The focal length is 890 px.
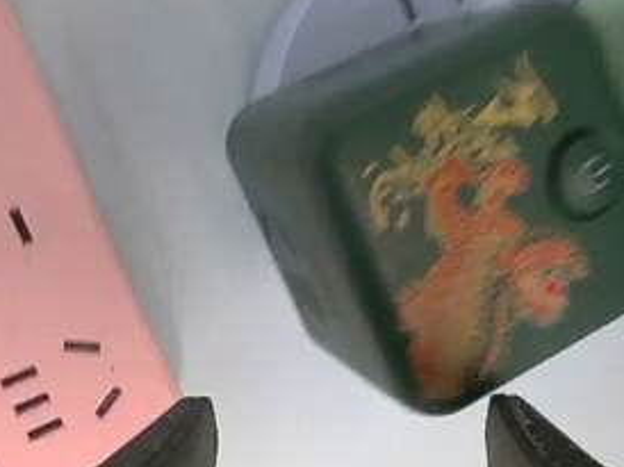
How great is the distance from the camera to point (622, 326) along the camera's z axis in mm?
252

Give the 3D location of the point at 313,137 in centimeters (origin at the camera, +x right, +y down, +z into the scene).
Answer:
(0.0, -1.4, 13.7)

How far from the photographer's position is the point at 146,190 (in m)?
0.22

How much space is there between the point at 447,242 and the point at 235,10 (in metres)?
0.10

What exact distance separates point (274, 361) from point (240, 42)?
80mm

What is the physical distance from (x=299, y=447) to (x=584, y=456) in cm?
13.3

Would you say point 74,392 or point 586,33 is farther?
point 74,392

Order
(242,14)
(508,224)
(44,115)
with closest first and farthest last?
(508,224)
(44,115)
(242,14)

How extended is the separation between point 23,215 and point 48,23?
0.162 feet

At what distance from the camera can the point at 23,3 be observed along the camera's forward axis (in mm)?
207

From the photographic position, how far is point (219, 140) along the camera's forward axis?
22.0cm

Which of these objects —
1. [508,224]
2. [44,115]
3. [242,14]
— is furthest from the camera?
[242,14]

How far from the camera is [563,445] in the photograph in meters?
0.11

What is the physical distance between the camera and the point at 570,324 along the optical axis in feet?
0.49

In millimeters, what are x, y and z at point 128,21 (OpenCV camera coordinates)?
(-42, -48, 213)

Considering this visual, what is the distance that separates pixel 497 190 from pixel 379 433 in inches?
4.53

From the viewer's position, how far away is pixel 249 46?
0.721 feet

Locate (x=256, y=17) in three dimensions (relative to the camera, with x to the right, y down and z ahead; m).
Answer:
(-0.013, -0.051, 0.220)

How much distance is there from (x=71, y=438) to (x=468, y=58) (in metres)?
0.12

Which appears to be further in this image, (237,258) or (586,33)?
(237,258)

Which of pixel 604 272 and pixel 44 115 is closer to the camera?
pixel 604 272

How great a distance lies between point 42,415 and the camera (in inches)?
7.47

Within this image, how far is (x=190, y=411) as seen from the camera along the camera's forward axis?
5.28 inches
